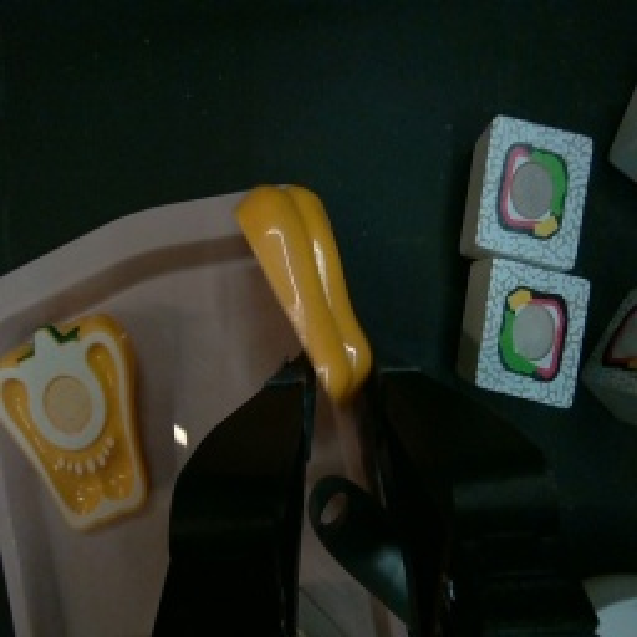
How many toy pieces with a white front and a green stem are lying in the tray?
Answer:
There is one such piece in the tray.
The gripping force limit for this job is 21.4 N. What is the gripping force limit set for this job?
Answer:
21.4 N
From where the camera is, is the spot at pixel (342, 493) the more distant one compared to the pink tray at (145, 319)? True or false?
Answer:
False.
Say the depth of the spot at pixel (162, 501). In cm, please.
Answer:
15.9 cm.
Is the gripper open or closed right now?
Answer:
The gripper is closed on a shiny yellow piece.
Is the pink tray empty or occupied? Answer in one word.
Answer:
Occupied
